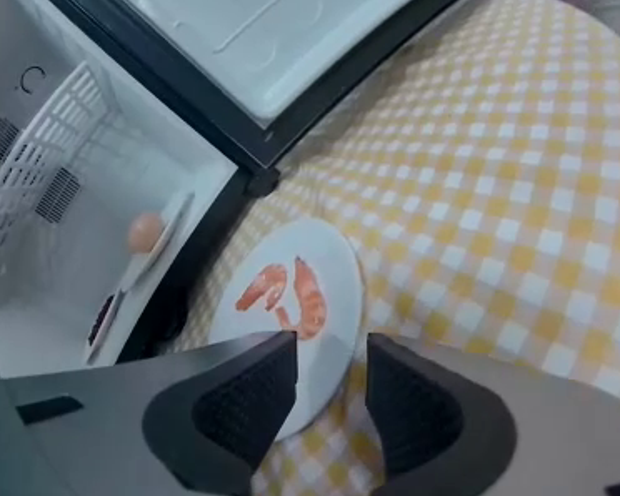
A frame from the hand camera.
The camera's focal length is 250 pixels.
Give the pixel coordinates of the desk.

[545, 212]

Does the shrimp plate located at [332, 250] sit beyond the 30 cm mark from the camera? Answer yes or no.

no

What distance separates point [514, 180] from the camera? Measure in centimeters.

Seen from the camera, point [514, 180] lies at a depth of 9.9 cm.

What is the distance between the camera and point [109, 248]? Measure in centimeters.

The range from the camera to point [109, 248] is 38.4 cm.

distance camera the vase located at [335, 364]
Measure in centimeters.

There isn't a vase in this view.

